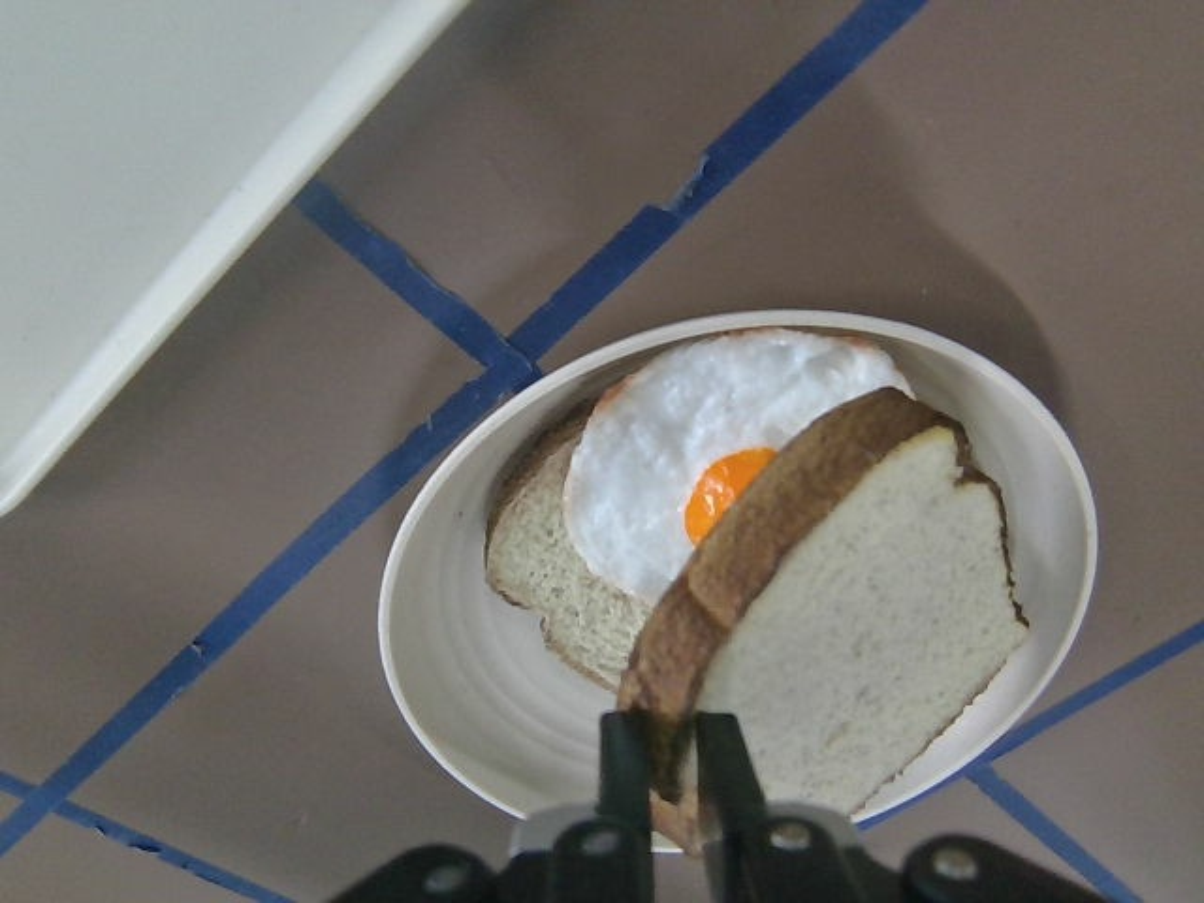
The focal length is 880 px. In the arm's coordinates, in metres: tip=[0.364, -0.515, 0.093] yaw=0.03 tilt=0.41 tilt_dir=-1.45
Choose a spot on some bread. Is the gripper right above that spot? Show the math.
Bread: at (591, 621)
Spot straight below the gripper: (638, 539)
Error right in the image ~ -0.013 m
Error up in the image ~ -0.035 m
Image right, in the arm's axes = (cos(yaw), sin(yaw)) = (cos(0.03), sin(0.03)) = (1.000, 0.030)
Image up, in the arm's axes = (-sin(yaw), cos(yaw)) = (-0.030, 1.000)
Move = error right * image right + error up * image up = -0.013 * (1.000, 0.030) + (-0.035) * (-0.030, 1.000) = (-0.012, -0.035) m
Target = tip + move = (0.364, -0.515) + (-0.012, -0.035) = (0.352, -0.550) m
Length of the move = sqrt((-0.012)**2 + (-0.035)**2) = 0.037 m
Lined up (within 0.02 m)? 0.037 >= 0.02, so no
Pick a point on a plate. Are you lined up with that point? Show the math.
Plate: at (491, 704)
Spot straight below the gripper: (638, 539)
Error right in the image ~ -0.045 m
Error up in the image ~ -0.075 m
Image right, in the arm's axes = (cos(yaw), sin(yaw)) = (cos(0.03), sin(0.03)) = (1.000, 0.030)
Image up, in the arm's axes = (-sin(yaw), cos(yaw)) = (-0.030, 1.000)
Move = error right * image right + error up * image up = -0.045 * (1.000, 0.030) + (-0.075) * (-0.030, 1.000) = (-0.043, -0.076) m
Target = tip + move = (0.364, -0.515) + (-0.043, -0.076) = (0.321, -0.591) m
Length of the move = sqrt((-0.043)**2 + (-0.076)**2) = 0.087 m
Lined up (within 0.02 m)? 0.087 >= 0.02, so no
